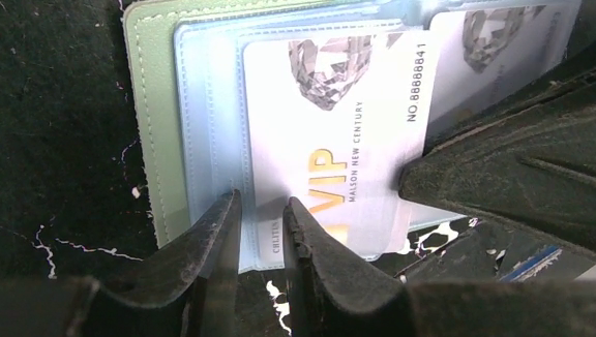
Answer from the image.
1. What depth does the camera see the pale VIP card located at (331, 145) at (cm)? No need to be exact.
15 centimetres
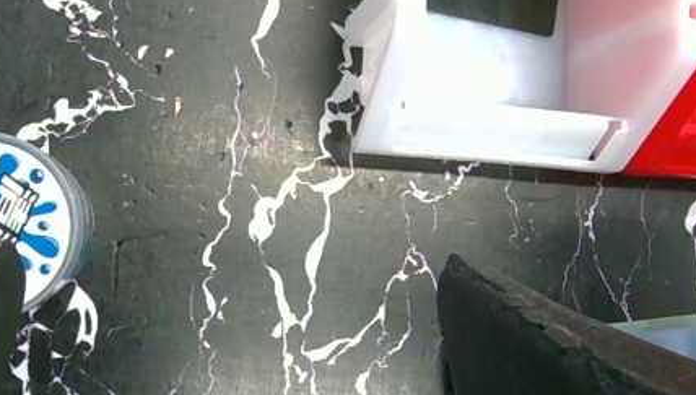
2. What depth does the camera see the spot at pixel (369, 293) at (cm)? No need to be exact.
33 centimetres
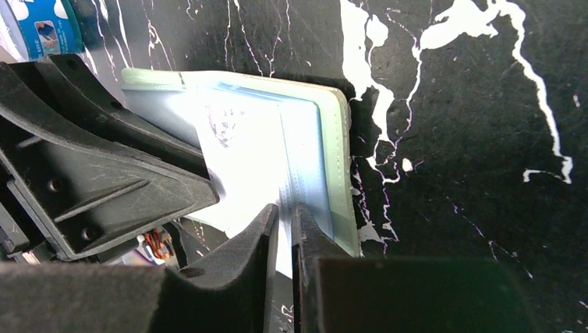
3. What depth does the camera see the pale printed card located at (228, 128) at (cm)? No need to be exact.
16 centimetres
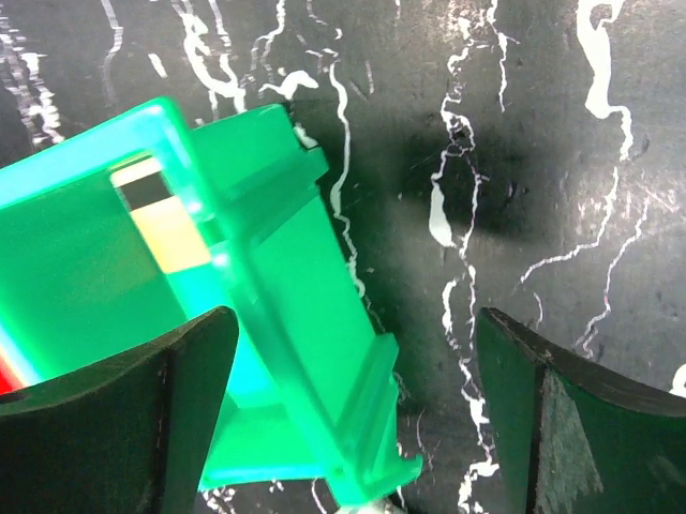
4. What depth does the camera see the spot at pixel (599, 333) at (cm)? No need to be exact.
18 centimetres
